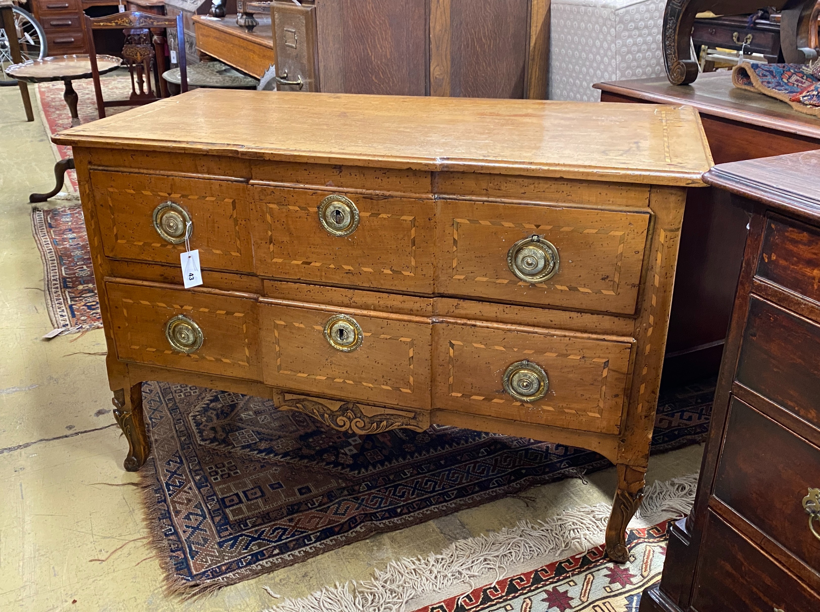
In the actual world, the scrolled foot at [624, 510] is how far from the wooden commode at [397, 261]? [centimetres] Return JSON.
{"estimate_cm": 66}
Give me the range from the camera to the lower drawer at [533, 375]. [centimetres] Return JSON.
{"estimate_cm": 205}
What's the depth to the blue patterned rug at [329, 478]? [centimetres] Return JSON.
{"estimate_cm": 245}
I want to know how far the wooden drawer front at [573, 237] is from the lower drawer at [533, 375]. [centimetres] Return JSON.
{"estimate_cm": 28}
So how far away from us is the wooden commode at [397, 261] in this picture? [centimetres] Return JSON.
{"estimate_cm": 204}
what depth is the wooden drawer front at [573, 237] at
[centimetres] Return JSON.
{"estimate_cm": 194}
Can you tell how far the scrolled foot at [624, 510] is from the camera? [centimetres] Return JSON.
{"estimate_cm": 215}
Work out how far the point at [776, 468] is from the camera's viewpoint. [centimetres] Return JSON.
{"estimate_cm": 175}
